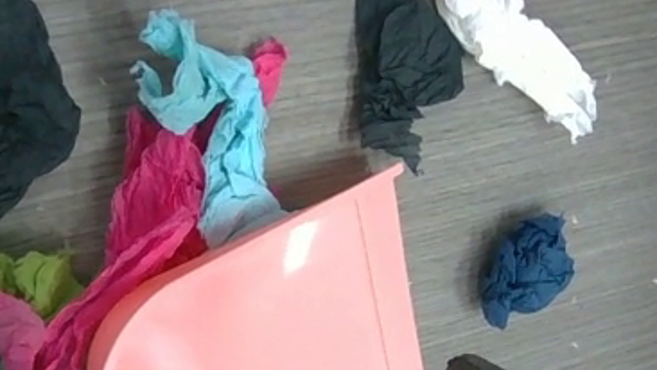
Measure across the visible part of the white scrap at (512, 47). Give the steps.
Physical span ≈ 2.5 cm
Opposite edges: (486, 68), (545, 23)
Apparent span = √((545 - 486)² + (68 - 23)²) = 74 px
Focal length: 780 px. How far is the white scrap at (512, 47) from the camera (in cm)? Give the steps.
Distance from the camera = focal length · physical span / apparent span = 780 · 2.5 / 74 = 26.4 cm
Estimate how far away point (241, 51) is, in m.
0.24
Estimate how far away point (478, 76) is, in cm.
27.5
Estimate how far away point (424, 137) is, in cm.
27.5
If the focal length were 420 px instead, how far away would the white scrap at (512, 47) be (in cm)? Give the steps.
Distance from the camera = focal length · physical span / apparent span = 420 · 2.5 / 74 = 14.2 cm
